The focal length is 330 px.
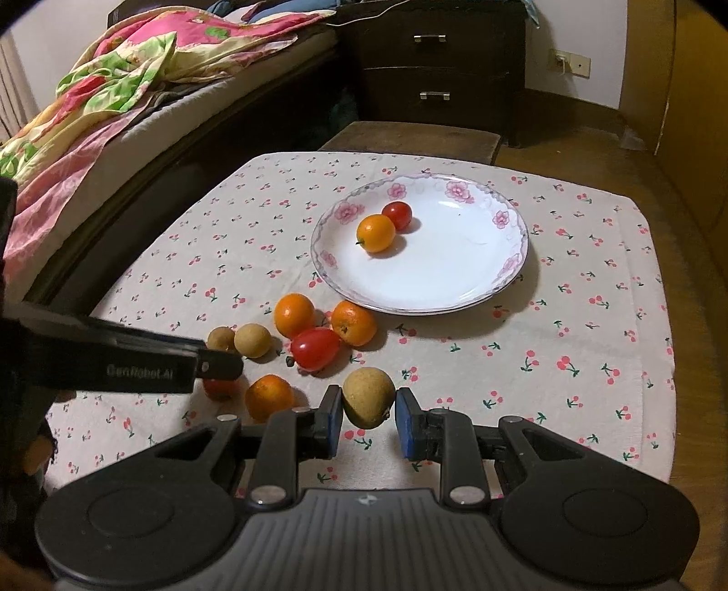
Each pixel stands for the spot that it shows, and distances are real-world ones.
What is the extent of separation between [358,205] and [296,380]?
0.185 meters

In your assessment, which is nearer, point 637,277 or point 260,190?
point 637,277

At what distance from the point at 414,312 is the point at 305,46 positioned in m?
0.845

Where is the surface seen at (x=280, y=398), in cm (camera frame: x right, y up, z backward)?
(-5.6, -5.4, -21.4)

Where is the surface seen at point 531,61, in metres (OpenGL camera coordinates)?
(0.648, 1.001, -0.928)

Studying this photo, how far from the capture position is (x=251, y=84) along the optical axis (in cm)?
54.8

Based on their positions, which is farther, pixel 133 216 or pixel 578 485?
pixel 133 216

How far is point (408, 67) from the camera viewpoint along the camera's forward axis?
2.701ft

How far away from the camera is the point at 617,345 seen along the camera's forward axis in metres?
0.211

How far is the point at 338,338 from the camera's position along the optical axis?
243 millimetres

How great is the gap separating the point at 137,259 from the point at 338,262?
0.978ft

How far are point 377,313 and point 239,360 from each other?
11.3 cm

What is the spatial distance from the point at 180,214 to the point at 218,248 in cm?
19.8

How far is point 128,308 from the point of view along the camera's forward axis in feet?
1.063

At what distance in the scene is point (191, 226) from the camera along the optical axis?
1.311 feet

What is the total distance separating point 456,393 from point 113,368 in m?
0.199

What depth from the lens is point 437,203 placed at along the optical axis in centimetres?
32.8

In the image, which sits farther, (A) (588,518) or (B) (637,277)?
(B) (637,277)

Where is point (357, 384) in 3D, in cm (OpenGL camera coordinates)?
(-0.3, -2.8, -13.9)

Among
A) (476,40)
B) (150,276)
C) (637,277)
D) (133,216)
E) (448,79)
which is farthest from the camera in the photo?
(448,79)

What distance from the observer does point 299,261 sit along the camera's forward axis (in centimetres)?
32.2

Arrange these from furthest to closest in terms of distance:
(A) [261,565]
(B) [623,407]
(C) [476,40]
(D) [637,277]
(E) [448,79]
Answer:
(E) [448,79] → (C) [476,40] → (D) [637,277] → (B) [623,407] → (A) [261,565]

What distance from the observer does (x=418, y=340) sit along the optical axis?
0.248 m
